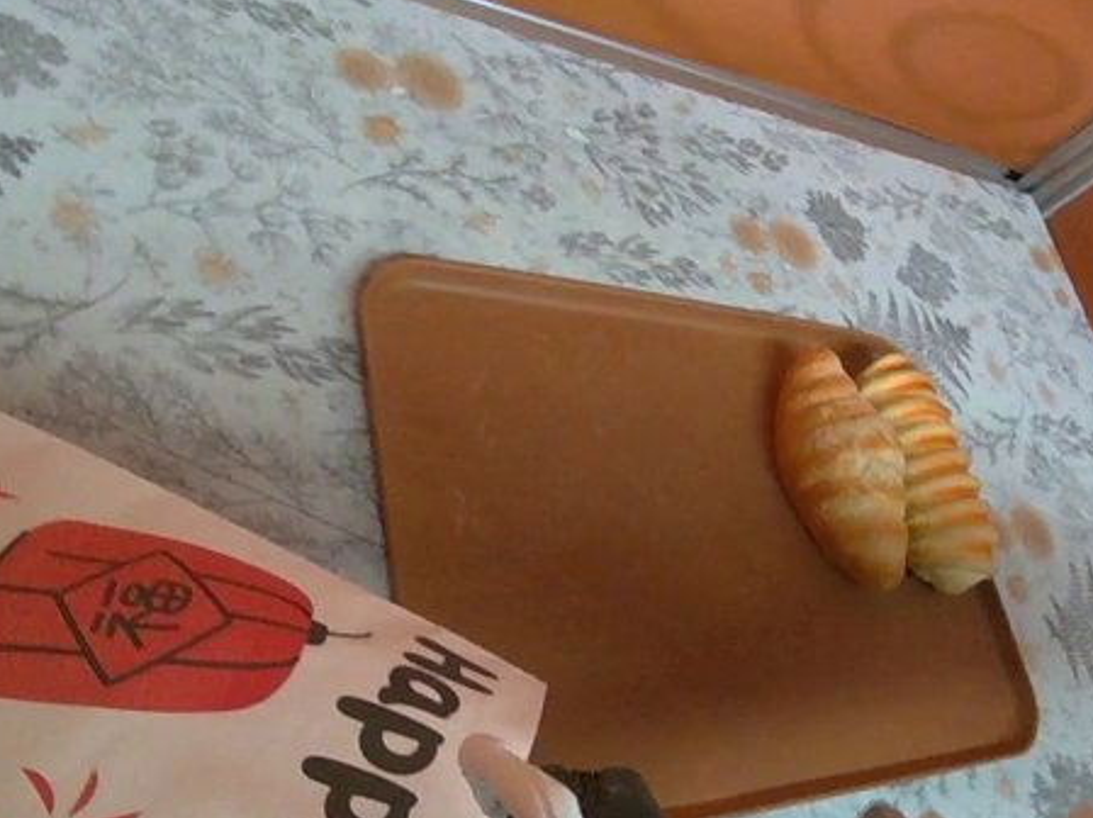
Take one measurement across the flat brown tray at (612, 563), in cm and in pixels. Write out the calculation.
True size ≈ 27.2 cm
Edge pixels: (643, 294), (747, 812)
Size in pixels = √((747 - 643)² + (812 - 294)²) = 528 px
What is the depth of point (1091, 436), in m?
0.731
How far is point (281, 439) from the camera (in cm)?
38.9
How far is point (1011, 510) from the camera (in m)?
0.634
